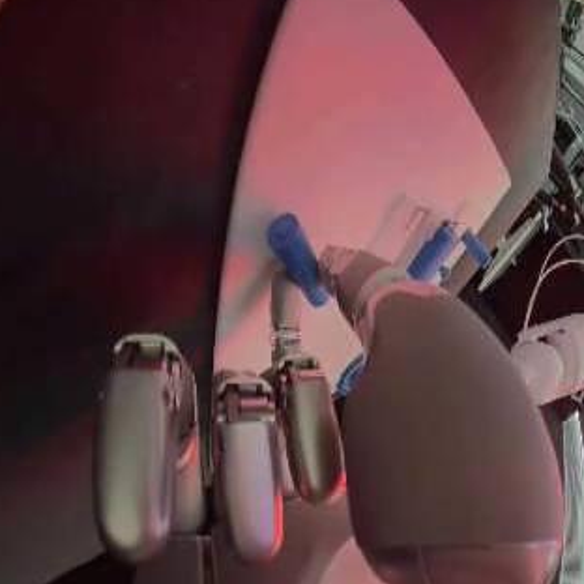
Prompt: How far back from the lens is point x=410, y=221 in mm?
Response: 153 mm

Prompt: Quick one: depth of point x=210, y=204 in mm?
Response: 94 mm

Prompt: Estimate the distance between the camera and point x=347, y=178. (Unit: mm)
Response: 117 mm

Prompt: What is the distance between the camera and point x=249, y=216 in mm?
Response: 103 mm

